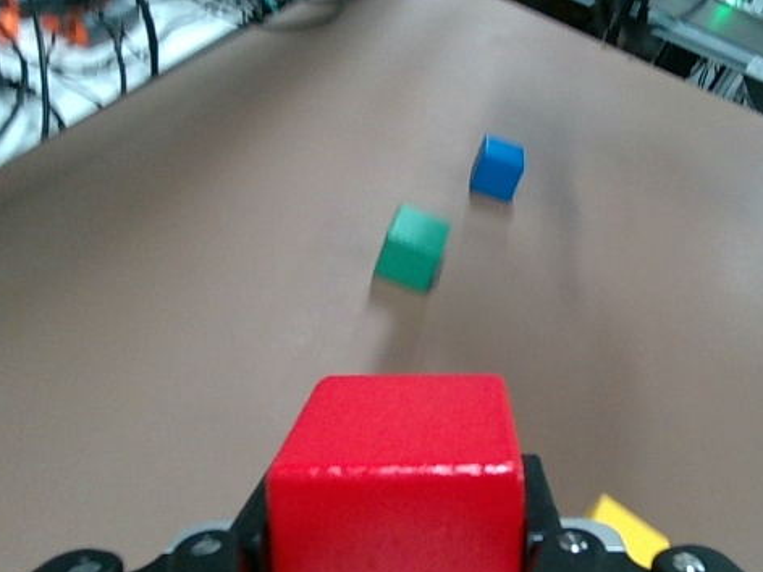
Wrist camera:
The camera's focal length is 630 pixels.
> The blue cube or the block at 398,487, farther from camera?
I'd go with the blue cube.
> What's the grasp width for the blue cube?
53 mm
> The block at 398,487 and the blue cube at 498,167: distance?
Close to 612 mm.
